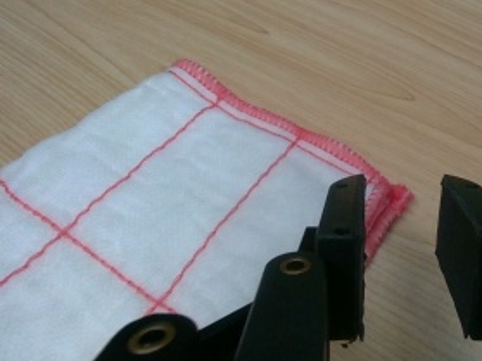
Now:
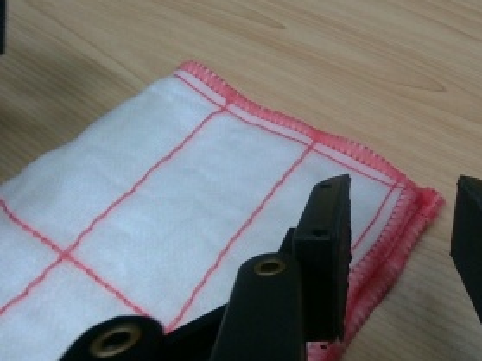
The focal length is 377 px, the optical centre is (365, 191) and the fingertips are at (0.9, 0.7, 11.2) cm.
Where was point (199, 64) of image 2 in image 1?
[193, 62]
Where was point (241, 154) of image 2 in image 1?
[229, 147]
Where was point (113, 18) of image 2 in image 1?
[102, 14]
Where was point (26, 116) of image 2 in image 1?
[14, 106]
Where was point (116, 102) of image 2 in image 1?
[105, 96]
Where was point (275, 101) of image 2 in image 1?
[257, 101]
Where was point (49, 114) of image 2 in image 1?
[36, 105]
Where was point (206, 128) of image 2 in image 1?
[197, 122]
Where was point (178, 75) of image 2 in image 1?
[173, 71]
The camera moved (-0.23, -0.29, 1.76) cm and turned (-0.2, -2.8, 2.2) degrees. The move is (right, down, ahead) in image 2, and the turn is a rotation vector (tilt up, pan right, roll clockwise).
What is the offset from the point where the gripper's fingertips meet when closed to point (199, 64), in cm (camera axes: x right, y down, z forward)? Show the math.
Same point in image 1: (193, 62)
Lens distortion: small
Corrected for the turn = (193, 62) rotated by (0.2, 2.8, -2.2) degrees = (210, 69)
Parallax in x = 210 - 199 = 11 px
Pixels from centre = 210 - 365 = -155 px
Depth = (focal length * move right - pixels from centre * move ahead) / parallax = (377 * (-0.23) - (-155) * 1.76) / 11 = (-86.71 - (-272.8)) / 11 = 186.09 / 11 = 16.9 cm
Right of the camera = (x - centre x) * depth / focal length = (199 - 365) * 16.9 / 377 = -7.4 cm
Down from the camera = (y - centre y) * depth / focal length = (64 - 191) * 16.9 / 377 = -5.7 cm
From the fingertips = (right, down, depth) - fingertips = (-7.4, -5.7, 16.9) - (0.9, 0.7, 11.2) = (-8.3, -6.4, 5.7) cm
Would the fingertips close on that exact spot? no
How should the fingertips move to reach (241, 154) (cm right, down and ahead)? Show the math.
Same point in image 1: (229, 147)
Lens distortion: small
Corrected for the turn = (229, 147) rotated by (0.2, 2.8, -2.2) degrees = (248, 151)
Parallax in x = 248 - 241 = 7 px, too small to triangulate
Depth ~ 15.8 cm
Right of the camera = (x - centre x) * depth / focal length = (241 - 365) * 15.8 / 377 = -5.2 cm
Down from the camera = (y - centre y) * depth / focal length = (154 - 191) * 15.8 / 377 = -1.6 cm
From the fingertips = (right, down, depth) - fingertips = (-5.2, -1.6, 15.8) - (0.9, 0.7, 11.2) = (-6.1, -2.3, 4.6) cm
Would the fingertips close on that exact spot? no
